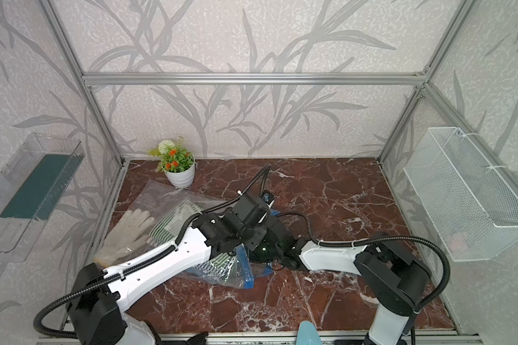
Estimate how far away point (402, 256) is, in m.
0.506
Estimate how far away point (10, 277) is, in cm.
69.4
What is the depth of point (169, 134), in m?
1.171
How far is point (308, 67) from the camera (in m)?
0.961
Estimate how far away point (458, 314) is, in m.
0.858
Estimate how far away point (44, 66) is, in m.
0.808
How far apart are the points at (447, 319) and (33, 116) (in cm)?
132.7
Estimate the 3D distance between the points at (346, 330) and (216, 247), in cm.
53.4
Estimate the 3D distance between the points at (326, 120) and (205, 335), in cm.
89.3
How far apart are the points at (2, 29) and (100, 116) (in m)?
0.413
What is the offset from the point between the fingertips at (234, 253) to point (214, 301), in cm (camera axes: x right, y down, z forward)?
-6.0, 13.9, -4.3
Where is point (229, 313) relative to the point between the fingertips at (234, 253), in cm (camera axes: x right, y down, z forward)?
-1.2, 16.6, -6.2
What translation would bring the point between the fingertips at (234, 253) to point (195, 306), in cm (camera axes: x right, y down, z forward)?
-11.5, 15.0, -5.0
